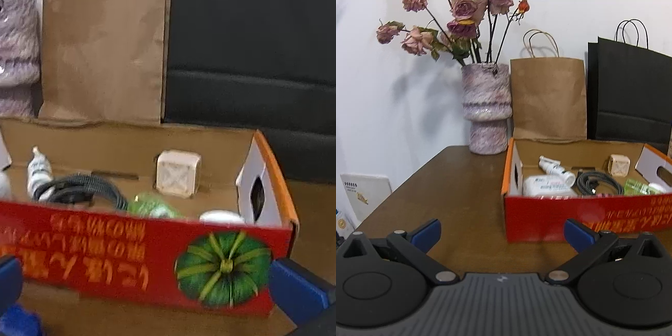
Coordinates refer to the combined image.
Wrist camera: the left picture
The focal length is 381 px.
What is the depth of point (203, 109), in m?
0.47
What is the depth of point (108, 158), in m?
0.45
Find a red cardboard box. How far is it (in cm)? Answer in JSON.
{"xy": [94, 251], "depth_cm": 22.7}
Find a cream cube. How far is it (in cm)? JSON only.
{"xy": [178, 172], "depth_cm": 39.7}
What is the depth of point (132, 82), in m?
0.52
